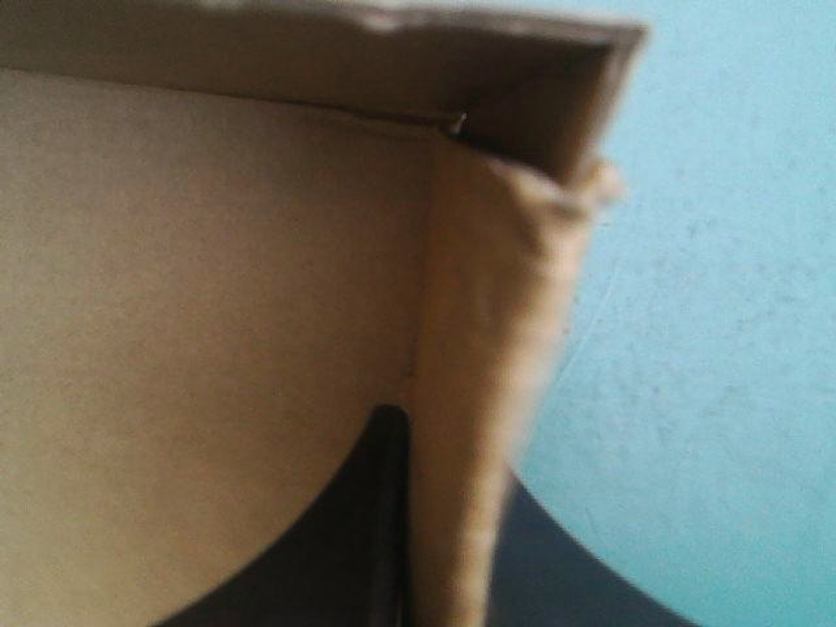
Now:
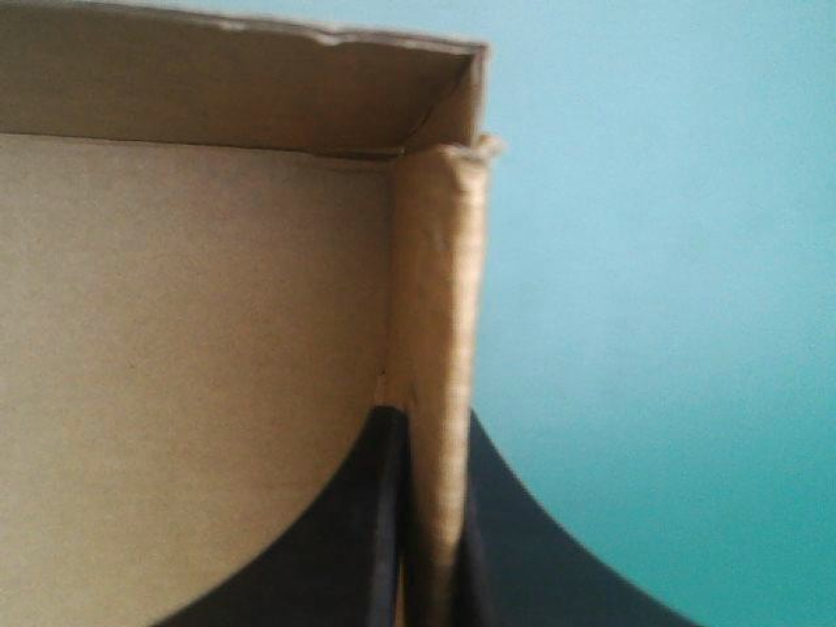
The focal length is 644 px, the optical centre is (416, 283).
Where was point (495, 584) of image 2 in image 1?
on the gripper
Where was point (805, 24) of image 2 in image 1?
out of view
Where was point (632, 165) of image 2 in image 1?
out of view
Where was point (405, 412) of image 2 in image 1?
on the gripper
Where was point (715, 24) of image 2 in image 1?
out of view
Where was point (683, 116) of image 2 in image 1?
out of view
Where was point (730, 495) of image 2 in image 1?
out of view
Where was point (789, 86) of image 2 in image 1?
out of view
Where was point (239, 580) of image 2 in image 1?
on the gripper
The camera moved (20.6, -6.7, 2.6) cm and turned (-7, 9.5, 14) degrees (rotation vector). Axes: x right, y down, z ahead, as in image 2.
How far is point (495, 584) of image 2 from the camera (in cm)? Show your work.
Same point in image 1: it moves with the camera, so can't triangulate
Depth ≈ 6.7 cm
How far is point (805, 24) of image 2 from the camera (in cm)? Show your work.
Same point in image 1: out of view, so can't triangulate
Depth ≈ 21.0 cm
